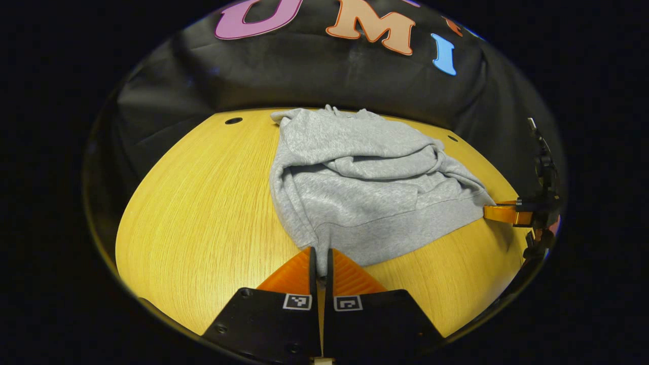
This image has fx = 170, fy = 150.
Prompt: How much farther into the scene does the grey sweatshirt at pixel column 355, row 187 lie than pixel column 242, row 256 in mm? Roughly is fine. Tell me briefly.
Response: By about 52 mm.

Prompt: The yellow wooden table at pixel column 202, row 212 and pixel column 367, row 84: which is further from the camera? Answer in a sentence.
Response: Pixel column 367, row 84 is the farther one.

Prompt: How far is pixel column 374, row 222 from me, looking through this camera in mm? Roughly is fine. Tell me briefly.
Response: Estimated at 164 mm.

Prompt: distance from camera to pixel column 290, row 105 in mm? Roughly is fine. Tell me briefly.
Response: Looks like 477 mm.

Prompt: How far is pixel column 442, row 89 from me, looking through this camera in mm? Roughly is fine. Answer in a sentence.
Response: It's about 432 mm away.

Prompt: please estimate depth for pixel column 326, row 129
(in mm) Roughly is fine. Answer in a sentence.
Response: Its depth is about 260 mm.

Prompt: Compute the norm of the vector from the grey sweatshirt at pixel column 355, row 187 to pixel column 433, row 236. (in mm) Roughly is fine. Tell me briefly.
Response: roughly 122 mm

